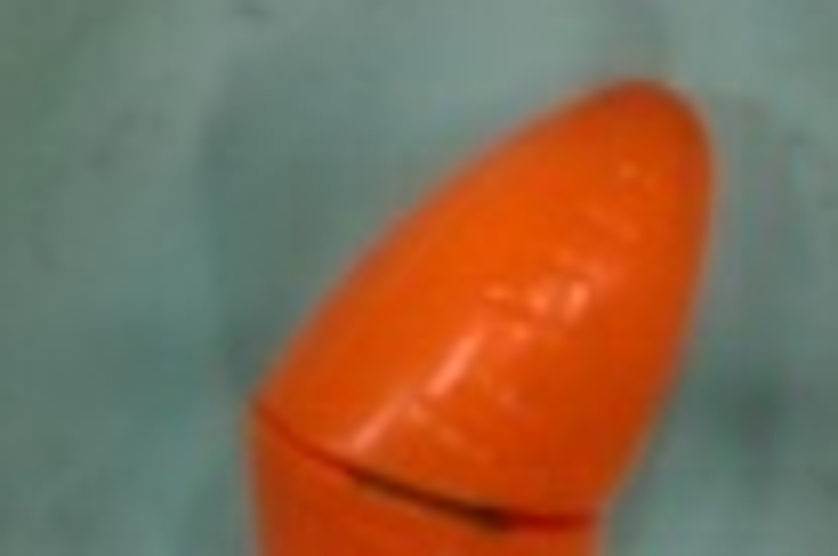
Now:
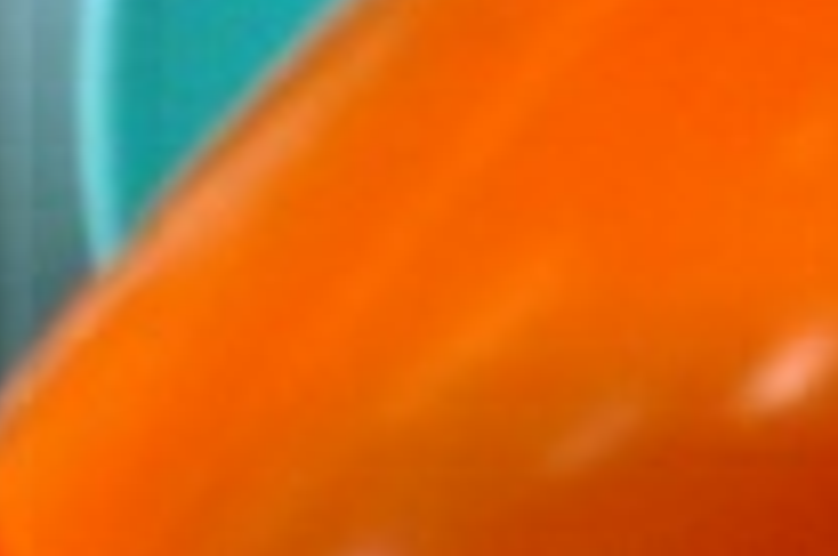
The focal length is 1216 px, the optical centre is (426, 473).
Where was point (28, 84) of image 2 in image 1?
out of view
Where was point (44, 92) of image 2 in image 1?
out of view
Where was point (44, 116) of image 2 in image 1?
out of view
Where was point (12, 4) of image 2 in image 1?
out of view
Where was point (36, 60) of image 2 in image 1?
out of view
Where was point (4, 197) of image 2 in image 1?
out of view
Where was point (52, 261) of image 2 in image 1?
out of view
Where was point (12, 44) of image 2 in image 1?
out of view
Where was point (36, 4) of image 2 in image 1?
out of view
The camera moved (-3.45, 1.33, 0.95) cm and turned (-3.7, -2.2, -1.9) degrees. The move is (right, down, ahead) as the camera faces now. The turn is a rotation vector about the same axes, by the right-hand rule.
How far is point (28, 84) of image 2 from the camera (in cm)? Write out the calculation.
Same point in image 1: out of view, so can't triangulate
Depth by eye ≈ 12.8 cm
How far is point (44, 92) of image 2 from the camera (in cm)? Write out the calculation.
Same point in image 1: out of view, so can't triangulate
Depth by eye ≈ 12.7 cm
